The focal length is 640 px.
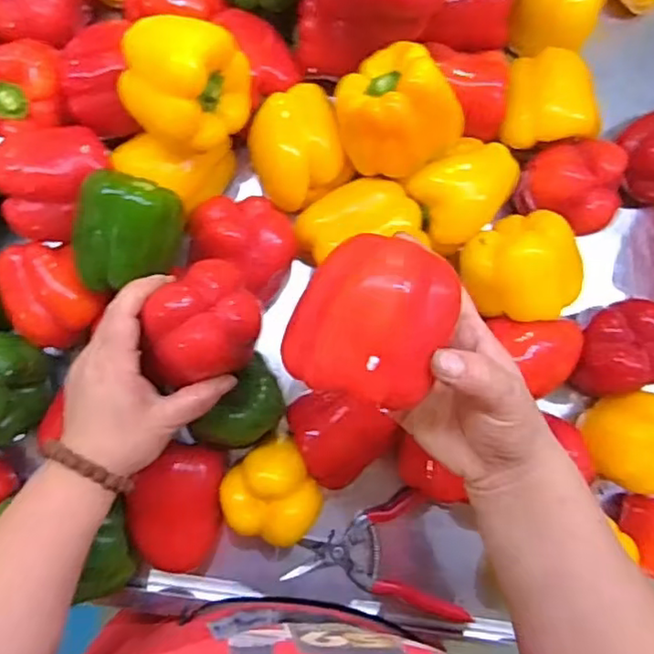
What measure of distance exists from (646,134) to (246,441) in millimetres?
440

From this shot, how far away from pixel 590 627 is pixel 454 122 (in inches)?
14.00

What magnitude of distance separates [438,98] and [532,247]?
13.4 centimetres

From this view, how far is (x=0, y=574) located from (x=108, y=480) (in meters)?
0.079

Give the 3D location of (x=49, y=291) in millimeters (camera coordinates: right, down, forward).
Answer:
(-214, -27, 494)

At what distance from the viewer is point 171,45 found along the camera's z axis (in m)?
0.437

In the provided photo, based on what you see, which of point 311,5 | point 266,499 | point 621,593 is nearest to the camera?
point 621,593

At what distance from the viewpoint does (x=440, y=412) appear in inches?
15.03

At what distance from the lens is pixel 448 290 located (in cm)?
32.5

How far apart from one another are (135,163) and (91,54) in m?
0.105

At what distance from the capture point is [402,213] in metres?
0.514

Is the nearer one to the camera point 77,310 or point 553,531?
point 553,531

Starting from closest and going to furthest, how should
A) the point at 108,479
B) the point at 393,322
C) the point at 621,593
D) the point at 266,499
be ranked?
the point at 393,322, the point at 621,593, the point at 108,479, the point at 266,499

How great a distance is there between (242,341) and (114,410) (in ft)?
0.309

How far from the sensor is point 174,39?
0.436 m

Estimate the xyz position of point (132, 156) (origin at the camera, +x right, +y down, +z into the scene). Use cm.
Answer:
(-15.1, -13.2, 50.0)

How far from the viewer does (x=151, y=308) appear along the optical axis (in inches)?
16.51

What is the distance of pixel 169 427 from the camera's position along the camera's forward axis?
0.431 meters

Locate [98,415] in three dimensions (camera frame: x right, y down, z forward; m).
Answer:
(-0.149, 0.057, 0.415)

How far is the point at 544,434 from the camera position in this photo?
0.367 meters

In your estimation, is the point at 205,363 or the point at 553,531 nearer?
the point at 553,531

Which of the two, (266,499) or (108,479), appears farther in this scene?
(266,499)

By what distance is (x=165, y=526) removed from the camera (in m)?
0.493
